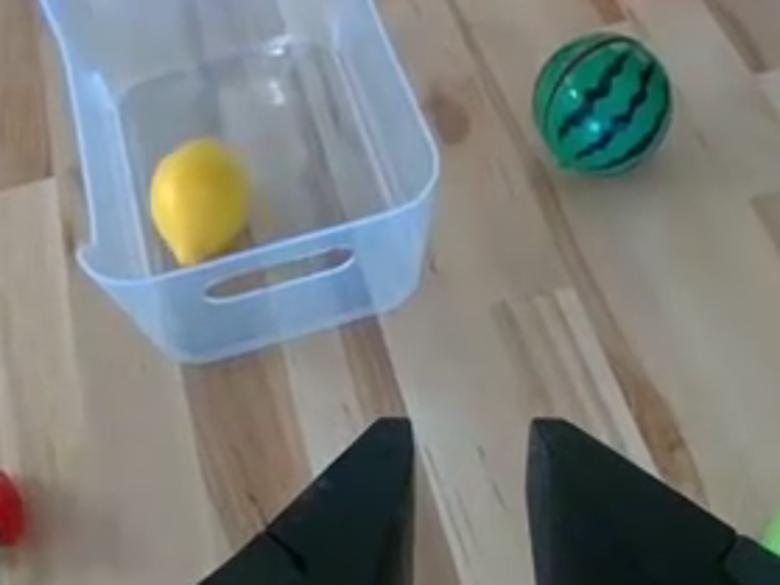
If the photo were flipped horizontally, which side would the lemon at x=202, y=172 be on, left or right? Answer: right
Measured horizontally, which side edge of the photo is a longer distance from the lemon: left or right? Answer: right
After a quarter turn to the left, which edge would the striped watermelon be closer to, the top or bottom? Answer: top
